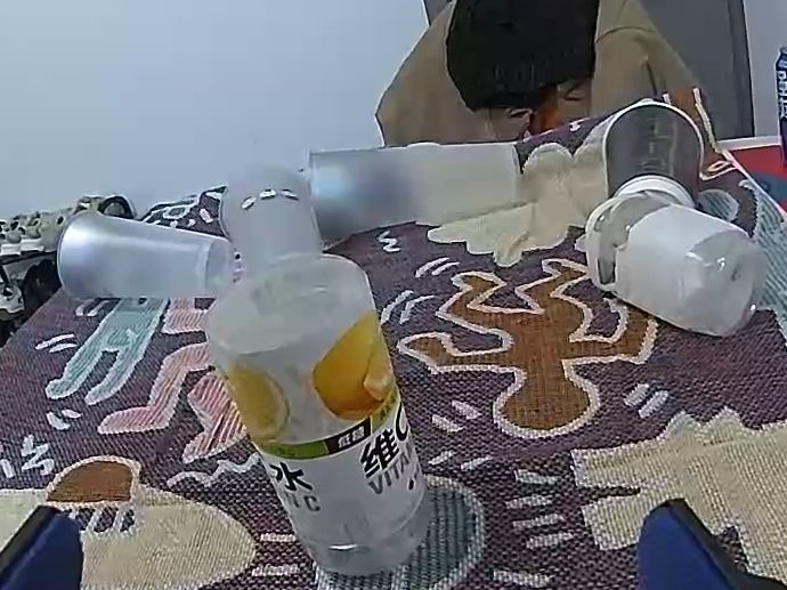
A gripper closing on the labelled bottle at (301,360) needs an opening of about 6 cm.
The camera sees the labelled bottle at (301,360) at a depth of 23 cm.
